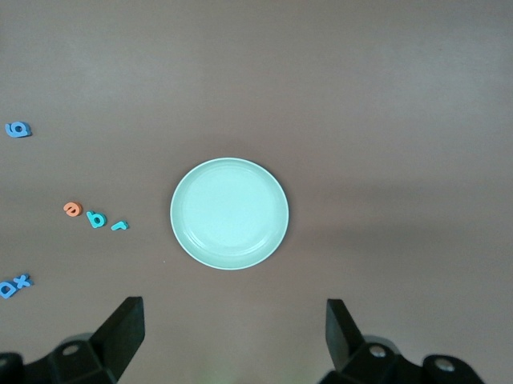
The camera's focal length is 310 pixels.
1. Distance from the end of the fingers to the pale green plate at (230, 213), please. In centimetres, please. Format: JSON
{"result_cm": 37.8}
